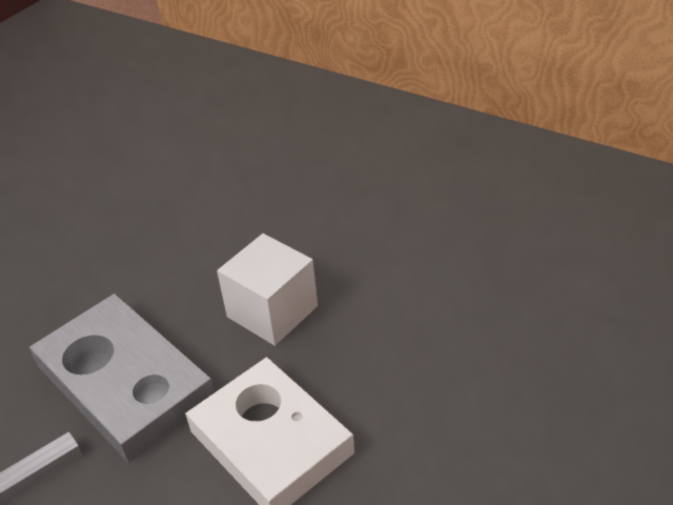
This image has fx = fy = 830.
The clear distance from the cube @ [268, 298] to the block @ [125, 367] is 52 millimeters.
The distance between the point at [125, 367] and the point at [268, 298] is 107 millimeters.
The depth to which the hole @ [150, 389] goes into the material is 9 millimeters.
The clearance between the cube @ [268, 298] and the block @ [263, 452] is 27 millimeters.
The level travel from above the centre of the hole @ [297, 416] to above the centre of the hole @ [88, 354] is 158 millimeters.
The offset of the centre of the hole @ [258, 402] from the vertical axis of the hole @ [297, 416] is 28 millimeters.
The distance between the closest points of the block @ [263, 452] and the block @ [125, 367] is 10 millimeters.
